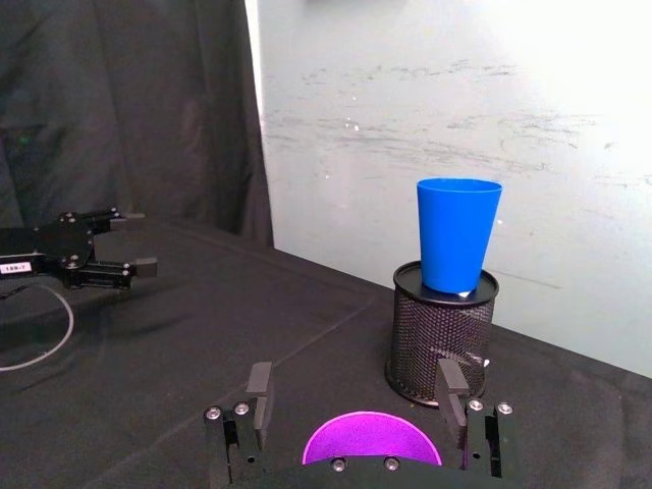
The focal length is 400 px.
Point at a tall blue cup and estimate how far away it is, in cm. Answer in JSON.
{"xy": [458, 208], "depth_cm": 28.5}
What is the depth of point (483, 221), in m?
0.290
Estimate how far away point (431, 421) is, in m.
0.316
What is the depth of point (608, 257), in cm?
58.9
